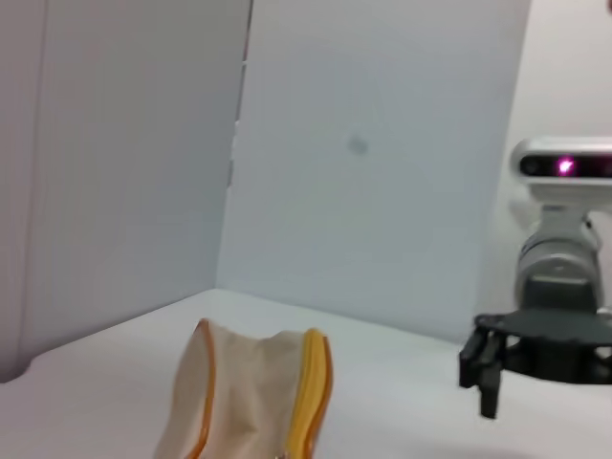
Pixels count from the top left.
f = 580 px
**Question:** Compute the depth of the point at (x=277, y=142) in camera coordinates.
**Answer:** 919 millimetres from the camera.

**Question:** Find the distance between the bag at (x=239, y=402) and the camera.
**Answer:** Somewhere near 314 millimetres.

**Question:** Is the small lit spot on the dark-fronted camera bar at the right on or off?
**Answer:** On, glowing

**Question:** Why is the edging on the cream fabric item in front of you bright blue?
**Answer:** The edging on the cream fabric item is orange-yellow, not blue.

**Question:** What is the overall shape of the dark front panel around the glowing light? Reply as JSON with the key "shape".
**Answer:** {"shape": "elongated bar"}

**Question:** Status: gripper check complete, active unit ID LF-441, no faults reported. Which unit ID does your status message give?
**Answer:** LF-441

